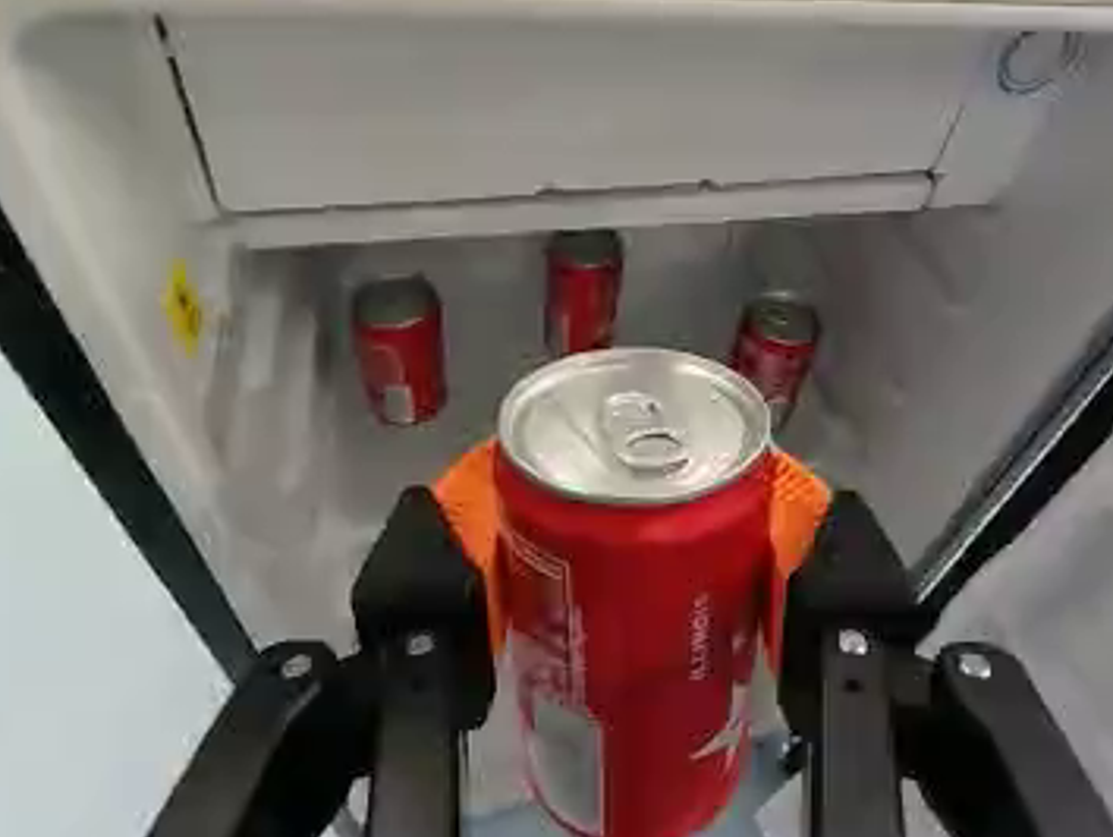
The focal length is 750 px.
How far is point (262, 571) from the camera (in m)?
0.347
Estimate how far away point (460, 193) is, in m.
0.316
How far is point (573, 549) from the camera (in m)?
0.131
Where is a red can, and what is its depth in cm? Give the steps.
Pixel: (778, 325)
Edge pixels: (733, 344), (810, 370)
Size in the image = √((810 - 733)² + (370 - 344)²) = 81 px
Physical size ≈ 5.7 cm
Depth = focal length · physical size / size in the image = 750 · 5.7 / 81 = 52.8 cm
